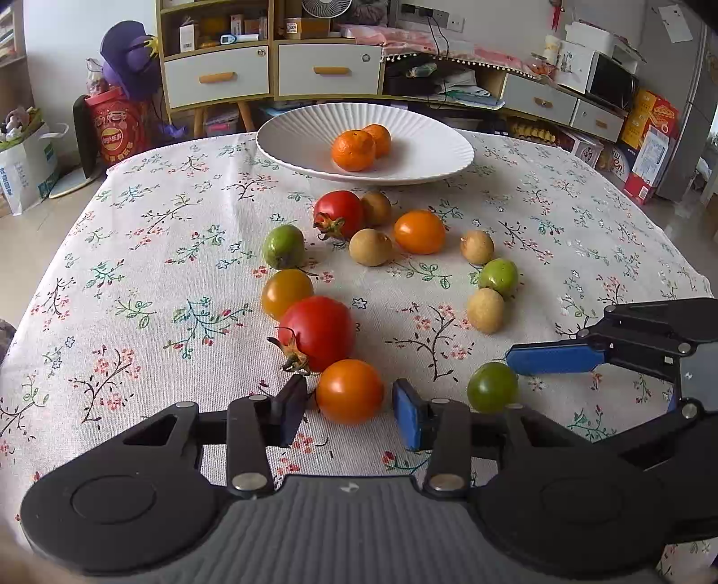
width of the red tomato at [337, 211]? approximately 3.6 cm
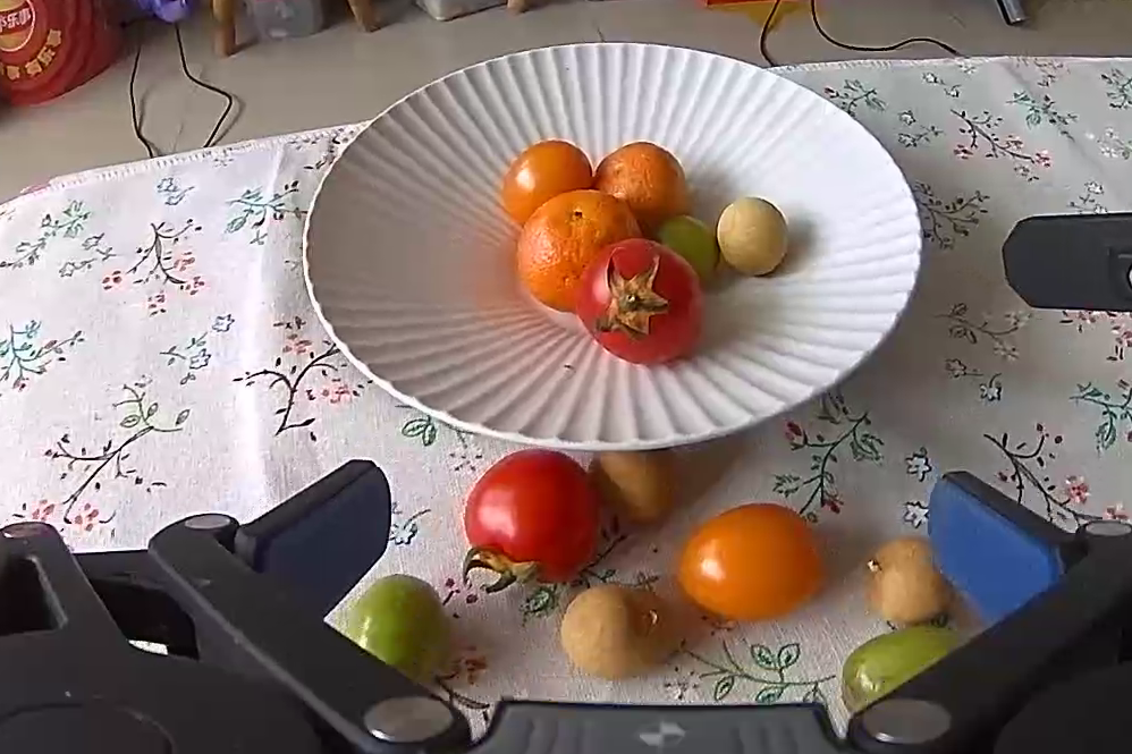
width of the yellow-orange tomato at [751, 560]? approximately 3.7 cm
